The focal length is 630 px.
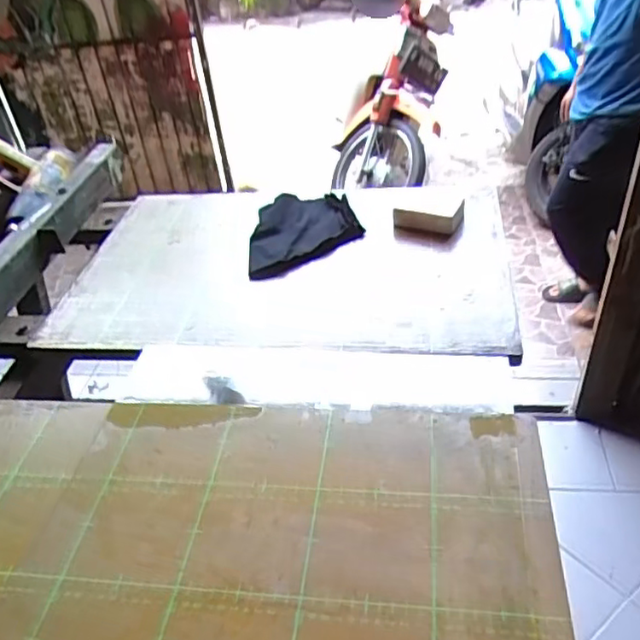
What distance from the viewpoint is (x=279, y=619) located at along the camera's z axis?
18.83 inches

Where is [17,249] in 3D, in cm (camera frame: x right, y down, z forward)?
(-43.0, -10.0, 89.2)

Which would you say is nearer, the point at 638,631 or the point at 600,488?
the point at 638,631

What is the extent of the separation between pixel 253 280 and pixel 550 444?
115.9 centimetres

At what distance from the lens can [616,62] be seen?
157.0 cm

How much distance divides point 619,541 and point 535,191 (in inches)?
64.24

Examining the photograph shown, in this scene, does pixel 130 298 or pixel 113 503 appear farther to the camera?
pixel 130 298

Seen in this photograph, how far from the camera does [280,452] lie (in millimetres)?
602

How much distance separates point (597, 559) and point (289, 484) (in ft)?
3.841

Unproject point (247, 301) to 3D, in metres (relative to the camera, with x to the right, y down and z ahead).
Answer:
(-0.099, -0.025, 0.866)

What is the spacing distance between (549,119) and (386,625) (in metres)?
2.625

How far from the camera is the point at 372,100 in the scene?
106.67 inches

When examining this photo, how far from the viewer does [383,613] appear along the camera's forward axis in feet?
1.556

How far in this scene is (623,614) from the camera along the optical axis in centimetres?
136.8

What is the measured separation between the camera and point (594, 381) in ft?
5.431

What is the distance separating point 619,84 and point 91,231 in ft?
4.486

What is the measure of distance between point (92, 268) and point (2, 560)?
1.524 ft

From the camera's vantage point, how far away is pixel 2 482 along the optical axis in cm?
60.9

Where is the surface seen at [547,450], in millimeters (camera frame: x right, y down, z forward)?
(603, 345, 1666)

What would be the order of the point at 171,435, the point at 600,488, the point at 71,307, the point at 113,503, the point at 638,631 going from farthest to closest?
the point at 600,488 → the point at 638,631 → the point at 71,307 → the point at 171,435 → the point at 113,503

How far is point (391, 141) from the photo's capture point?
2757 millimetres

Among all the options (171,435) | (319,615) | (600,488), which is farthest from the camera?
(600,488)

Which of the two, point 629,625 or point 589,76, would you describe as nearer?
point 629,625
